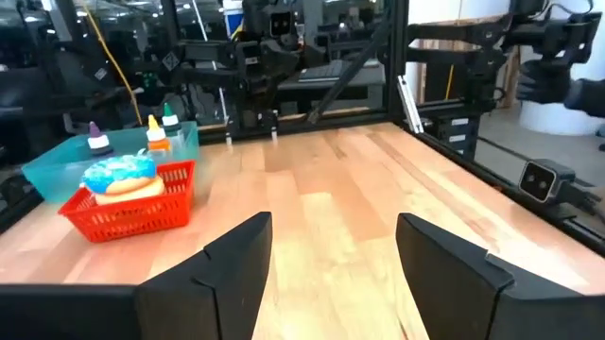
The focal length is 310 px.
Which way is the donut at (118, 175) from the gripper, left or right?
left

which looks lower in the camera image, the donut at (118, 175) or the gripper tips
the gripper tips

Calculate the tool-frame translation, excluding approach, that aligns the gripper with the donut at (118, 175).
left by 0.240 metres, down by 0.074 metres

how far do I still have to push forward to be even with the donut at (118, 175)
approx. 0.253 metres

